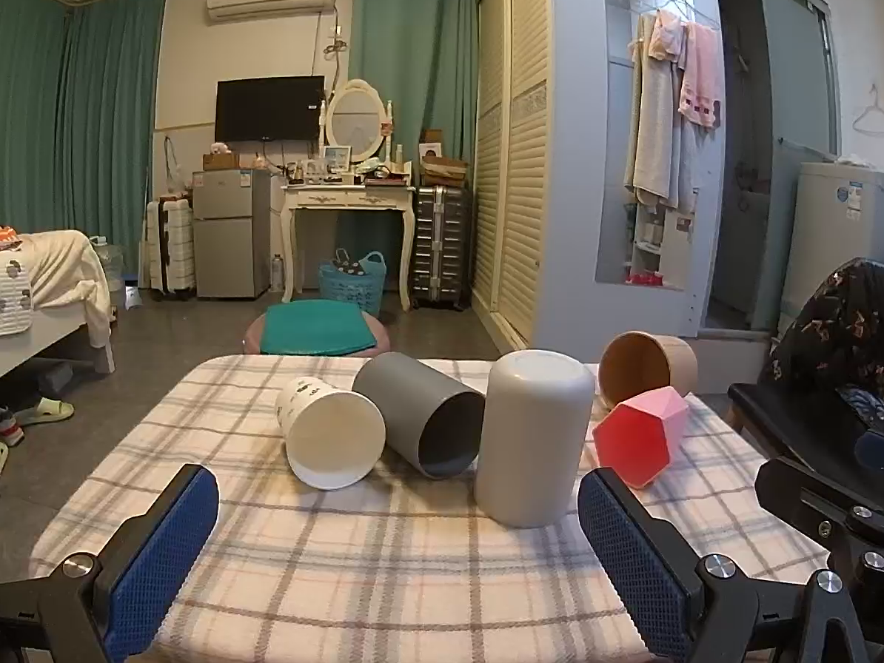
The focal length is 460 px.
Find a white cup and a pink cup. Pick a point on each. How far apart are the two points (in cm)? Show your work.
White cup: pixel (329, 436), depth ≈ 30.0 cm
Pink cup: pixel (640, 436), depth ≈ 29.7 cm
Offset in the image plane ≈ 22.5 cm
Depth offset = 30.0 - 29.7 = 0.3 cm
Straight-line distance = √(offset in the image plane² + depth offset²) = √(22.5² + 0.3²) = 22.5 cm
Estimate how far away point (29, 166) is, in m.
2.35
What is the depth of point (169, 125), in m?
2.67
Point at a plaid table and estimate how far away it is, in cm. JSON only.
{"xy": [414, 576], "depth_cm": 23.3}
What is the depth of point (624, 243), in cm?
141.5
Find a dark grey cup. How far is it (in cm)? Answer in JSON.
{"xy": [421, 421], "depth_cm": 29.8}
